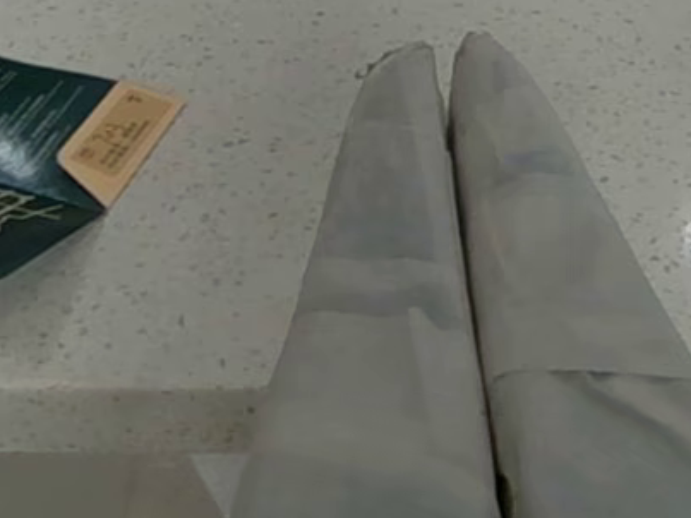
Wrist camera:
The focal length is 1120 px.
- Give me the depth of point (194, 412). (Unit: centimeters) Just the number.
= 35.7
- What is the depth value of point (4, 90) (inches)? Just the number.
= 17.5
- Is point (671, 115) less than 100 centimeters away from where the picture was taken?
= Yes
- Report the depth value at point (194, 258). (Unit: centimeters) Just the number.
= 38.8
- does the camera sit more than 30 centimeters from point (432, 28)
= Yes
